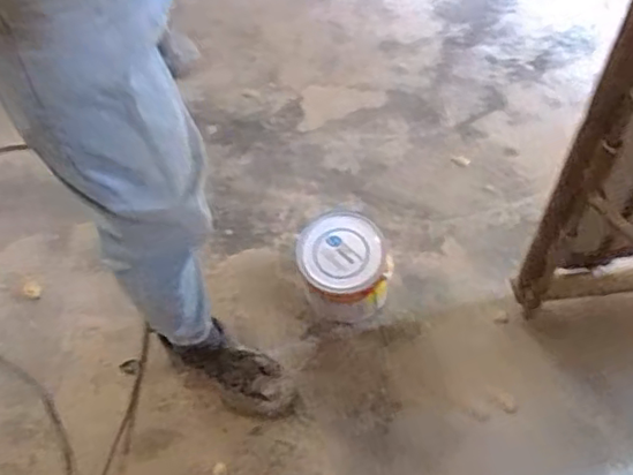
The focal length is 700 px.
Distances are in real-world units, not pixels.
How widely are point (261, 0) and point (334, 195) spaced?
59.3cm

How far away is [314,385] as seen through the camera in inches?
48.94

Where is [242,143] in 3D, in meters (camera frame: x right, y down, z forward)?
(-0.158, -0.201, 1.533)

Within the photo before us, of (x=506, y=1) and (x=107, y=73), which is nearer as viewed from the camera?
(x=107, y=73)

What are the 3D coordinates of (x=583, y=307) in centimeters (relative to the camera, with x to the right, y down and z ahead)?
(49.4, 12.9, 127.3)

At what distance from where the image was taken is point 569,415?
47.09 inches

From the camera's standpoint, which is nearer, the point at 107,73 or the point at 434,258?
the point at 107,73

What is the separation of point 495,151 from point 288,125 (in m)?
0.447

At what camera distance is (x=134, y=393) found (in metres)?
1.250

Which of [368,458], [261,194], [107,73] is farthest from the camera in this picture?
[261,194]

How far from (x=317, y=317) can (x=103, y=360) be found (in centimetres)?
39.6

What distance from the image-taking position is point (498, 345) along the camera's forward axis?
4.169ft

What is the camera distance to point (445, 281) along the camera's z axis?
1338 mm

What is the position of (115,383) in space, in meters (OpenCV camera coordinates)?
(-0.357, 0.261, 1.260)

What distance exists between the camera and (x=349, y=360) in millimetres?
1264

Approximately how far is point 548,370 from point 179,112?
2.647 feet

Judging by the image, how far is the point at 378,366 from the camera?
4.130 feet

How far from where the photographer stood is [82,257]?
1424mm

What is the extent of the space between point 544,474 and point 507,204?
0.519 meters

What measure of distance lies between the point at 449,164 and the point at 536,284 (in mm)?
399

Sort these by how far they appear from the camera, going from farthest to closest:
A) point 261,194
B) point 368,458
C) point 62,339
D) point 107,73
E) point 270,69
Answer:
1. point 270,69
2. point 261,194
3. point 62,339
4. point 368,458
5. point 107,73

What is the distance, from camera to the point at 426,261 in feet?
4.460

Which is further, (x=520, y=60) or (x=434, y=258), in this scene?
(x=520, y=60)
